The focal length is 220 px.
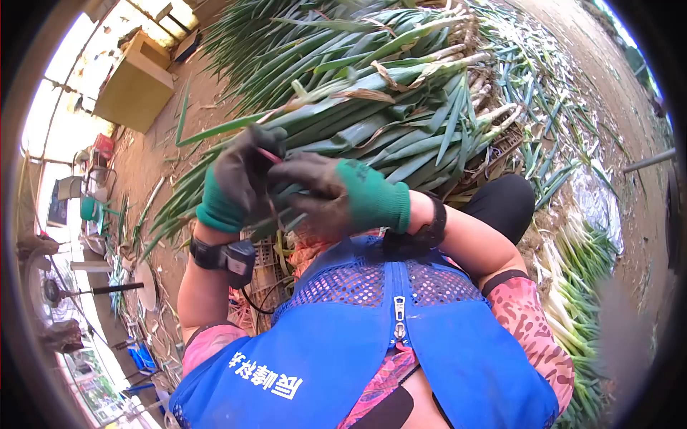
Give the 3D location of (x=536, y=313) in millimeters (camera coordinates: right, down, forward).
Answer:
(216, 108, 165)

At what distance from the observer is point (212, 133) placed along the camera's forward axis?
0.892ft

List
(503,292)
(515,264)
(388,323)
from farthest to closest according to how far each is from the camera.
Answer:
(515,264)
(503,292)
(388,323)

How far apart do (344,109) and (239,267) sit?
11.28 inches

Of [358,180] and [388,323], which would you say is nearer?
[388,323]

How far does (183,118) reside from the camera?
29.9 centimetres

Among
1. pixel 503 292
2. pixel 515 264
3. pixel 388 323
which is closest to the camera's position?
pixel 388 323

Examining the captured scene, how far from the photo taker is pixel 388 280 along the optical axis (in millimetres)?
221

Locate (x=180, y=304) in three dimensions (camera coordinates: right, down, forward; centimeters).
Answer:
(-25.2, 12.7, 24.3)

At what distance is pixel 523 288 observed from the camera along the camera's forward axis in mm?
200

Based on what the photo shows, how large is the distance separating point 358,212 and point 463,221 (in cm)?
13.9

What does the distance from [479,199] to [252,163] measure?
1.627ft

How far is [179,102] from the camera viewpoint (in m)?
1.082

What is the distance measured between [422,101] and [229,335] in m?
0.566

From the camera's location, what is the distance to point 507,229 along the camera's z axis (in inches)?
13.00

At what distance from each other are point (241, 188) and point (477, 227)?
303 millimetres

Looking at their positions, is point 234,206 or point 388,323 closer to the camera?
point 388,323

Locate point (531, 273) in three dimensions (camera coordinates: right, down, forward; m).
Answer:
(0.670, 0.195, 0.578)

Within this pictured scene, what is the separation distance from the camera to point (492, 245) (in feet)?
0.808

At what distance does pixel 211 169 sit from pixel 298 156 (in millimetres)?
114

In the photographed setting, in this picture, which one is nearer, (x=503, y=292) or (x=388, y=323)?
(x=388, y=323)

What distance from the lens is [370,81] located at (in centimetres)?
33.3

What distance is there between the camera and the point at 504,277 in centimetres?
22.9
